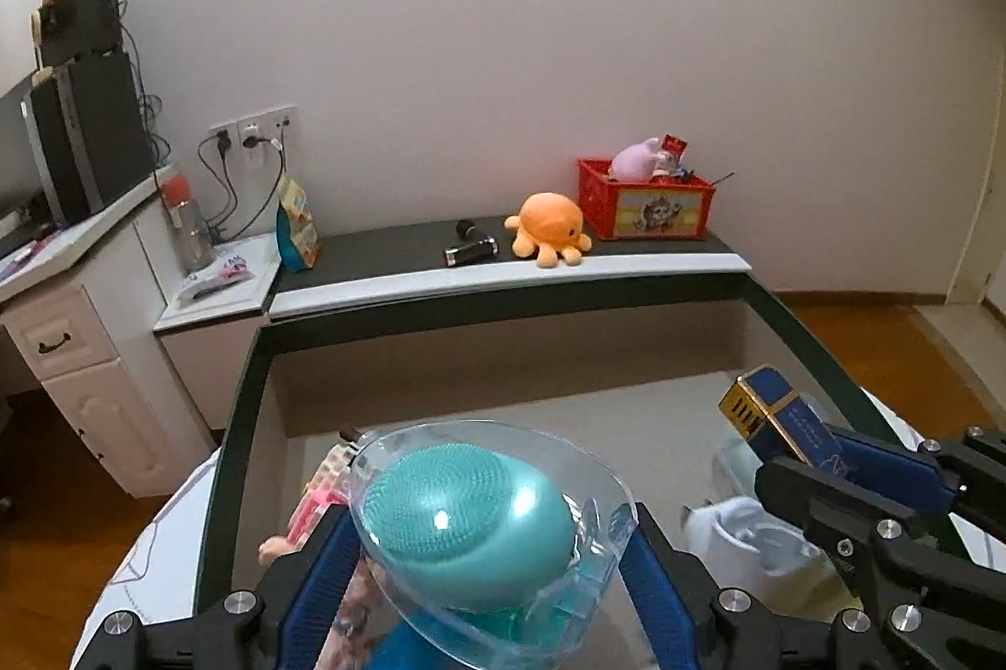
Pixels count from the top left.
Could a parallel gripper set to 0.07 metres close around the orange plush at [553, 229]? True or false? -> False.
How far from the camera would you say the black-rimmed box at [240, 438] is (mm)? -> 164 millimetres.
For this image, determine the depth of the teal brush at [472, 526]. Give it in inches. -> 3.5 inches.
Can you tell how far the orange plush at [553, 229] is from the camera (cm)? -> 93.5 centimetres.
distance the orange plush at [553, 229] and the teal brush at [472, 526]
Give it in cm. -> 94.2 centimetres.
